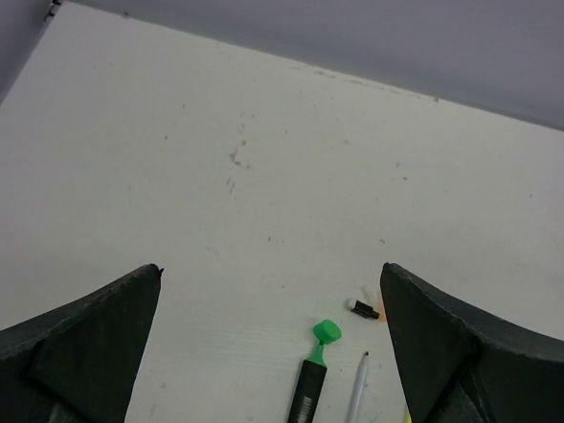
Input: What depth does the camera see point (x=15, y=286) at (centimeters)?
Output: 38.7
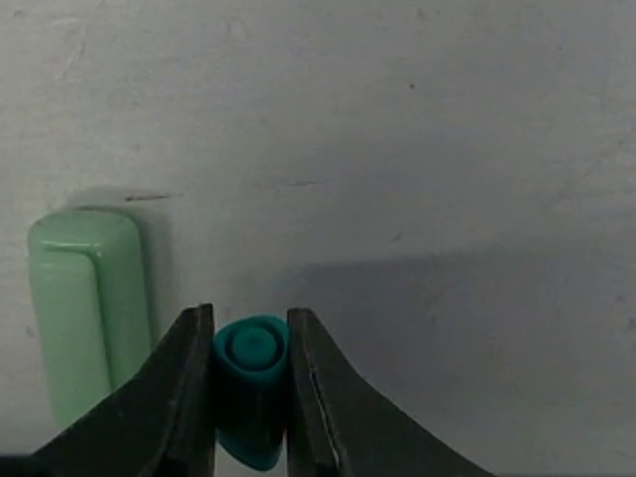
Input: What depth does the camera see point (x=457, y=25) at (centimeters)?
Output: 14.1
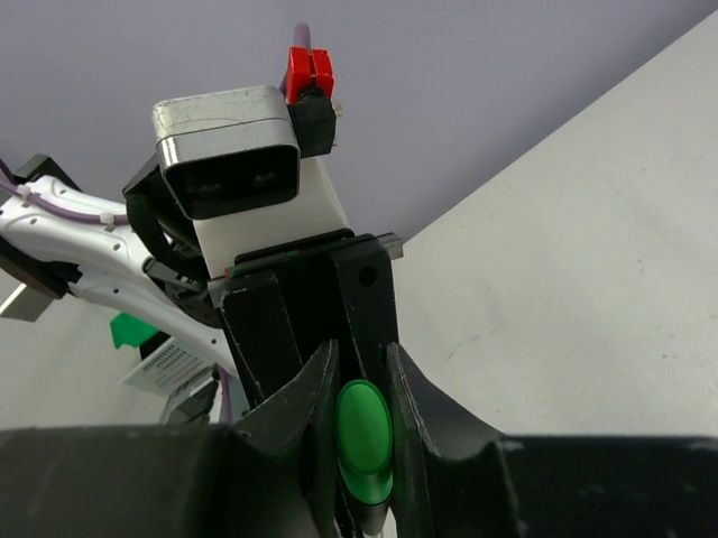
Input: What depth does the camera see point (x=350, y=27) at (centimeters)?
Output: 56.4
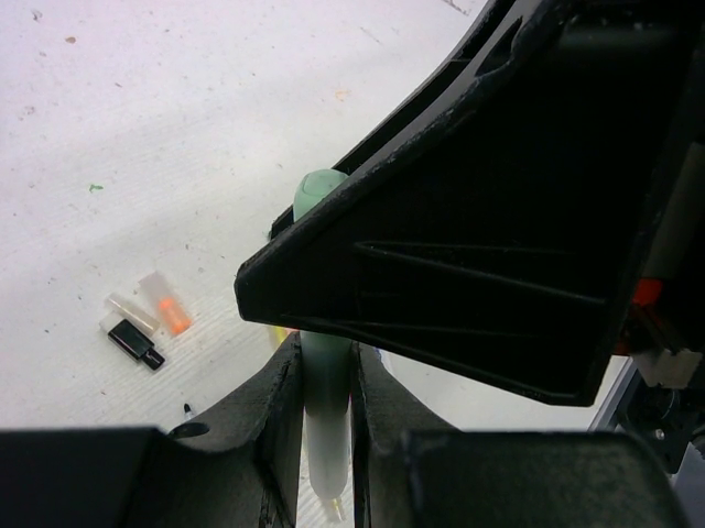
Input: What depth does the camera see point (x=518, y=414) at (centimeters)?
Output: 34.5
